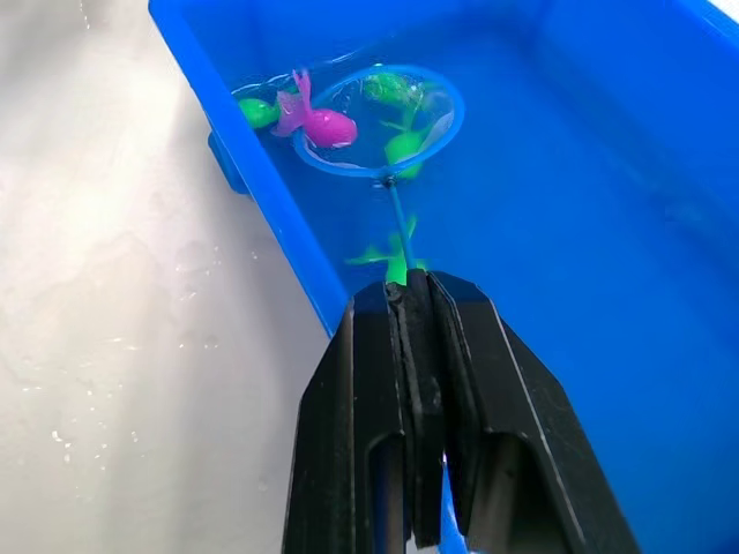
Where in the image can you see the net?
(381, 119)

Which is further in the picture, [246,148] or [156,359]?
[156,359]

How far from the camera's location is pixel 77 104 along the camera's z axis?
27.7cm

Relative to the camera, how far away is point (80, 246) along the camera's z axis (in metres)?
0.230

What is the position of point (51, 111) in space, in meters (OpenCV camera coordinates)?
(-0.196, -0.100, 0.274)

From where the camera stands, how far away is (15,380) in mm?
199

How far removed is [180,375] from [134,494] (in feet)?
0.161

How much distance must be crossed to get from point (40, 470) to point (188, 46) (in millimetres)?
179

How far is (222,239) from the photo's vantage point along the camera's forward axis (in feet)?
0.746

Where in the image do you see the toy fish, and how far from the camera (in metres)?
[314, 124], 0.197 metres

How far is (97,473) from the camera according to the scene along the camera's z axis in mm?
183

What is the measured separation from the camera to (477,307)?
2.84 inches

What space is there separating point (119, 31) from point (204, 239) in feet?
0.629

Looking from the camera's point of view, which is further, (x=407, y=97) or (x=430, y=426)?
(x=407, y=97)

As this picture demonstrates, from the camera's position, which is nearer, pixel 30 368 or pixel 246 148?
pixel 246 148

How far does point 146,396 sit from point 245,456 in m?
0.053

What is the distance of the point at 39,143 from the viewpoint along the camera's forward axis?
0.858 ft

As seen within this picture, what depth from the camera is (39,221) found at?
23.7cm

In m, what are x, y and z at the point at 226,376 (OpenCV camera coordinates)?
(-0.063, 0.045, 0.198)
